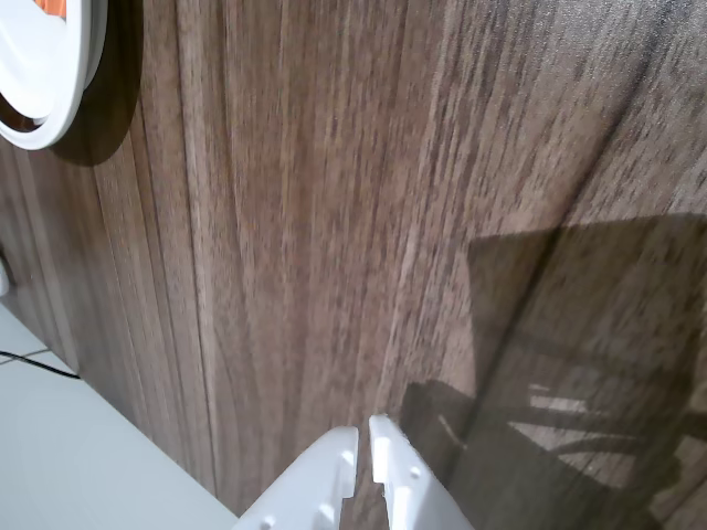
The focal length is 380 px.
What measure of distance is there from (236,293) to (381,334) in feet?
0.248

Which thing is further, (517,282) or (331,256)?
(331,256)

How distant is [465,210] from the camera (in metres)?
0.103

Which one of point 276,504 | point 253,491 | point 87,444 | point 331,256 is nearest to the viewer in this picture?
point 276,504

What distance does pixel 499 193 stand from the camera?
0.097 metres

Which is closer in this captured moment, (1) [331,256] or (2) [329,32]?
(2) [329,32]

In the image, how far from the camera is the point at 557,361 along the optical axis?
0.102 meters

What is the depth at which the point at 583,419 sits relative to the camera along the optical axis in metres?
0.103

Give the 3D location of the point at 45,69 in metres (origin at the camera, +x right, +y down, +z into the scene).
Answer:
(-0.140, -0.112, 0.193)

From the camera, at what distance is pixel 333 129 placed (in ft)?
0.391

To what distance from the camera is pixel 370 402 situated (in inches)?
5.89

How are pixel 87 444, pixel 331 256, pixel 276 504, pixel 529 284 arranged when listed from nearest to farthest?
pixel 276 504 < pixel 529 284 < pixel 331 256 < pixel 87 444

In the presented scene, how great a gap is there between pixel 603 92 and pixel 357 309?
8.9cm

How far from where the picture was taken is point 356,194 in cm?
12.2

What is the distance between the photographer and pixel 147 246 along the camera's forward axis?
0.697 ft

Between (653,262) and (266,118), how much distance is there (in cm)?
11.7

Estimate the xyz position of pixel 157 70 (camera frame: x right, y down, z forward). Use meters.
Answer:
(-0.068, -0.090, 0.157)

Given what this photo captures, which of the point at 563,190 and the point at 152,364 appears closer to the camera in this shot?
the point at 563,190

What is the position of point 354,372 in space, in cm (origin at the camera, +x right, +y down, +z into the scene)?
(1.2, 3.3, 15.0)

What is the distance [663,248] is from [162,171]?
18.2 cm

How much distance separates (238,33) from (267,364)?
13.3 centimetres

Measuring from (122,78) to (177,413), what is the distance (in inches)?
8.07

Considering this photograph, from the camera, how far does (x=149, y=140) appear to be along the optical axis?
6.98 inches
